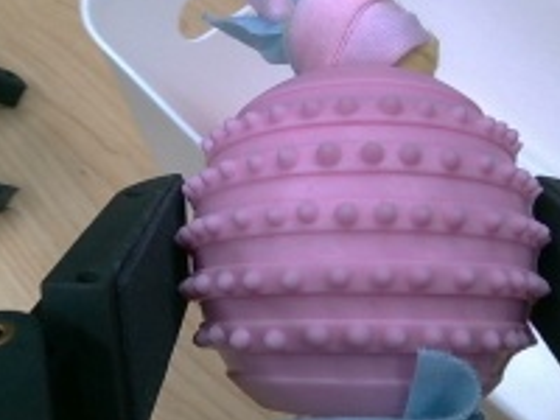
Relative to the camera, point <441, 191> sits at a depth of 8 cm.
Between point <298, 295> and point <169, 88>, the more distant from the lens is point <169, 88>.
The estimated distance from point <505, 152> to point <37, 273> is 29 cm.
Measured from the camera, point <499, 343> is 8 cm away.
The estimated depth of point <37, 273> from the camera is 32 cm.
